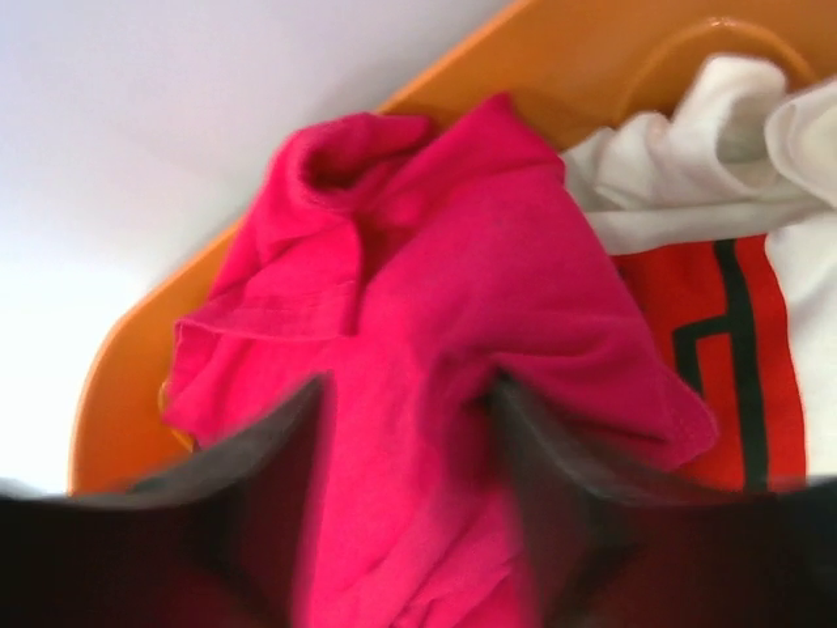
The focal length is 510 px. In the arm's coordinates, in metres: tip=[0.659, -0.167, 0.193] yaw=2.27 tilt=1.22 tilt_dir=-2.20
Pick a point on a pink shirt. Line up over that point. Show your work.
Pink shirt: pixel (432, 326)
Spot straight below the gripper: (413, 387)
Offset right in the picture ≈ 0.003 m
Offset up in the picture ≈ 0.019 m
Picture right, in the arm's axes = (cos(yaw), sin(yaw)) = (cos(2.27), sin(2.27)) = (-0.644, 0.765)
Picture up, in the arm's axes = (-sin(yaw), cos(yaw)) = (-0.765, -0.644)
Move = offset right × picture right + offset up × picture up = 0.003 × (-0.644, 0.765) + 0.019 × (-0.765, -0.644) = (-0.016, -0.010) m
New position = tip + move = (0.659, -0.167) + (-0.016, -0.010) = (0.643, -0.177) m
Distance to move = √((-0.016)² + (-0.010)²) = 0.019 m
Already lined up (within 0.02 m)? 0.019 < 0.02, so yes
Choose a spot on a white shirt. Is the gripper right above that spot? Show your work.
White shirt: pixel (713, 152)
Spot straight below the gripper: (413, 387)
Offset right in the picture ≈ 0.085 m
Offset up in the picture ≈ 0.072 m
Picture right, in the arm's axes = (cos(yaw), sin(yaw)) = (cos(2.27), sin(2.27)) = (-0.644, 0.765)
Picture up, in the arm's axes = (-sin(yaw), cos(yaw)) = (-0.765, -0.644)
Move = offset right × picture right + offset up × picture up = 0.085 × (-0.644, 0.765) + 0.072 × (-0.765, -0.644) = (-0.110, 0.019) m
New position = tip + move = (0.659, -0.167) + (-0.110, 0.019) = (0.549, -0.148) m
Distance to move = √((-0.110)² + 0.019²) = 0.112 m
Lined up (within 0.02 m)? 0.112 ≥ 0.02, so no
